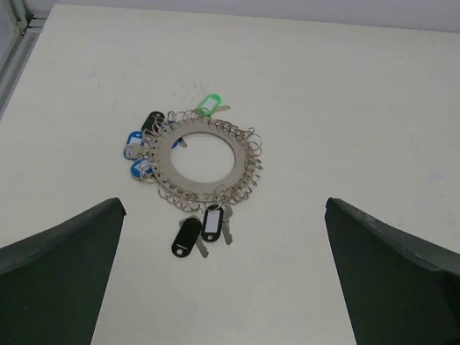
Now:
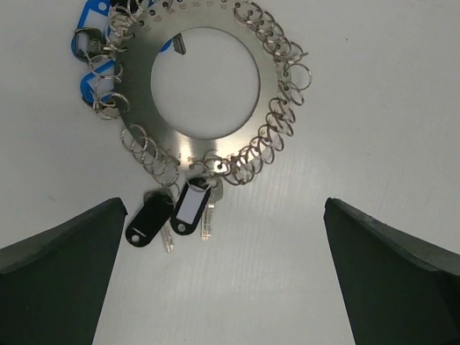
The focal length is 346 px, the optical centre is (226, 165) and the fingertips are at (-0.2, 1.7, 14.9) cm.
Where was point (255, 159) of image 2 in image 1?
[246, 187]
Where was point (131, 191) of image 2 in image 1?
[170, 223]
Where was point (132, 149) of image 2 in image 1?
[166, 196]
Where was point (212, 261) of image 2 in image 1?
[239, 259]
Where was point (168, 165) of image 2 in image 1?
[191, 200]
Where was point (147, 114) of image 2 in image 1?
[172, 176]
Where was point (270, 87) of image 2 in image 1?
[240, 151]
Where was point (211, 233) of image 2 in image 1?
[232, 240]
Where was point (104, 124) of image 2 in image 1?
[148, 186]
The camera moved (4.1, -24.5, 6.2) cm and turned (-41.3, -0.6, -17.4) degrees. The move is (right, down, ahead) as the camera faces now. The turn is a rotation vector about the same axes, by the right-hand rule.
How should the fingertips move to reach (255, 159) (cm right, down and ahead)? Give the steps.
In image 1: (246, 187)
Lens distortion: small
With the camera's turn undone = (246, 187) rotated by (41.3, 0.6, 17.4) degrees = (292, -89)
Parallax in y = -89 - 159 = -248 px
Pixels from centre = -89 - 165 = -254 px
Depth = (focal length * move down - pixels from centre * move ahead) / parallax = (346 * (-24.5) - (-254) * 6.2) / (-248) = (-8477 - (-1574.8)) / (-248) = -6902.2 / (-248) = 27.8 cm
Right of the camera = (x - centre x) * depth / focal length = (255 - 226) * 27.8 / 346 = 2.3 cm
Down from the camera = (y - centre y) * depth / focal length = (159 - 165) * 27.8 / 346 = -0.5 cm
Offset = (right, down, depth) - fingertips = (2.3, -0.5, 27.8) - (-0.2, 1.7, 14.9) = (2.5, -2.2, 12.9) cm
Between the fingers? no
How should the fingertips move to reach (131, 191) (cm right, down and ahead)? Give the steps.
In image 1: (170, 223)
Lens distortion: small
With the camera's turn undone = (170, 223) rotated by (41.3, 0.6, 17.4) degrees = (191, -69)
Parallax in y = -69 - 191 = -260 px
Pixels from centre = -69 - 165 = -234 px
Depth = (focal length * move down - pixels from centre * move ahead) / parallax = (346 * (-24.5) - (-234) * 6.2) / (-260) = (-8477 - (-1450.8)) / (-260) = -7026.2 / (-260) = 27.0 cm
Right of the camera = (x - centre x) * depth / focal length = (131 - 226) * 27.0 / 346 = -7.4 cm
Down from the camera = (y - centre y) * depth / focal length = (191 - 165) * 27.0 / 346 = 2.0 cm
Offset = (right, down, depth) - fingertips = (-7.4, 2.0, 27.0) - (-0.2, 1.7, 14.9) = (-7.2, 0.3, 12.1) cm
Between the fingers? no
